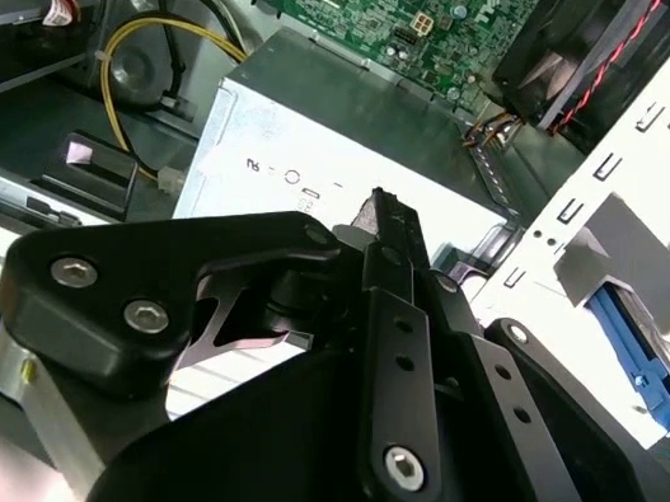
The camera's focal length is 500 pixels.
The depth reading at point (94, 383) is 7 centimeters.
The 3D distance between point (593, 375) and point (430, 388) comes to 47 centimeters.
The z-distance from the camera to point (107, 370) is 7 centimeters.
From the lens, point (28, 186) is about 22 centimeters away.
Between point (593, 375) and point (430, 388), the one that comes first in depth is point (430, 388).
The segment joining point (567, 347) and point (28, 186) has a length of 44 centimeters.
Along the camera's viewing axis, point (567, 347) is 46 centimeters out.
